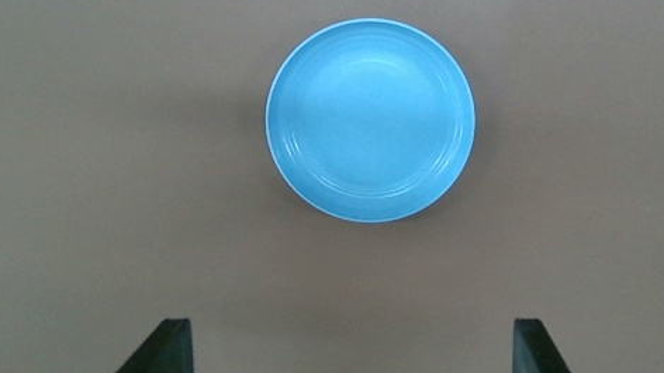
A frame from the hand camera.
With a tolerance of 2 centimetres, is the gripper pointed at the blue plate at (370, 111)? Yes or no?

No.

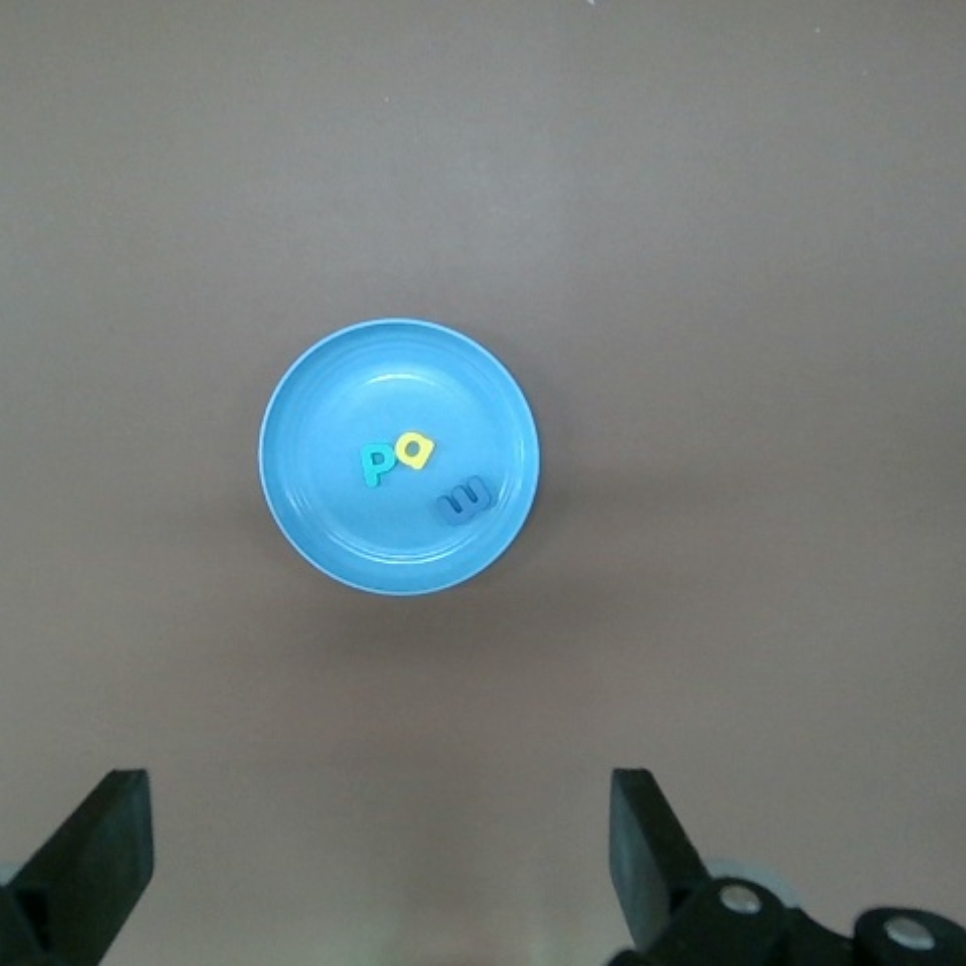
With a tolerance of 4 centimetres, is the gripper pointed at the blue plate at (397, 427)? Yes or no?

No.

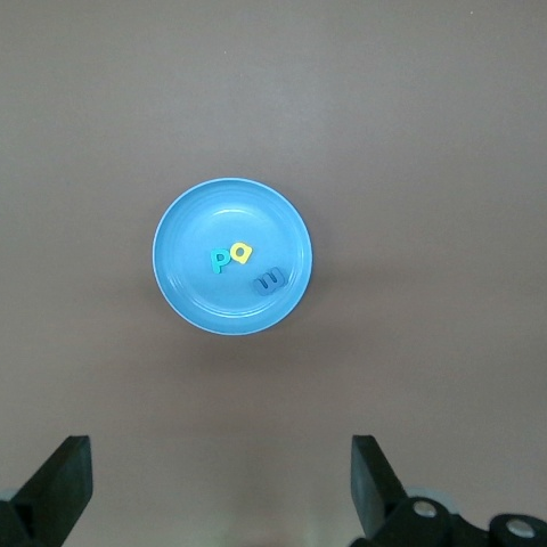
With a tolerance of 3 centimetres, is the gripper pointed at the blue plate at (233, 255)? Yes or no?

No.

